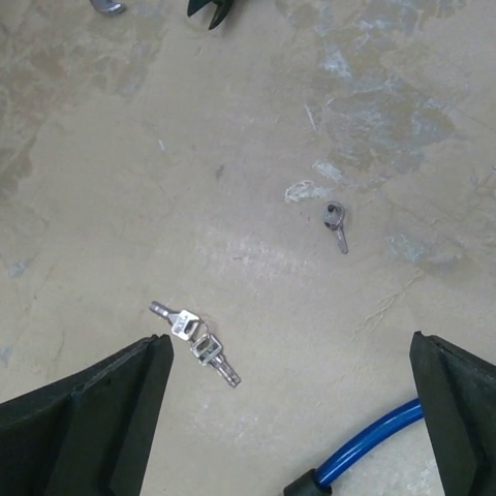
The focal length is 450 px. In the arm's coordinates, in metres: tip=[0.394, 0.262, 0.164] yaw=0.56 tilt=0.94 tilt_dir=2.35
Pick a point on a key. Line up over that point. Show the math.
Key: at (207, 346)
Spot straight below the gripper: (356, 315)
Error right in the picture ≈ -0.104 m
Error up in the picture ≈ -0.022 m
Picture right, in the arm's axes = (cos(yaw), sin(yaw)) = (cos(0.56), sin(0.56)) = (0.847, 0.531)
Picture up, in the arm's axes = (-sin(yaw), cos(yaw)) = (-0.531, 0.847)
Move = error right * picture right + error up * picture up = -0.104 * (0.847, 0.531) + (-0.022) * (-0.531, 0.847) = (-0.076, -0.074) m
Target = tip + move = (0.394, 0.262) + (-0.076, -0.074) = (0.318, 0.188) m
Length of the move = sqrt((-0.076)^2 + (-0.074)^2) = 0.106 m
Lined up already (within 0.02 m)? 0.106 >= 0.02, so no
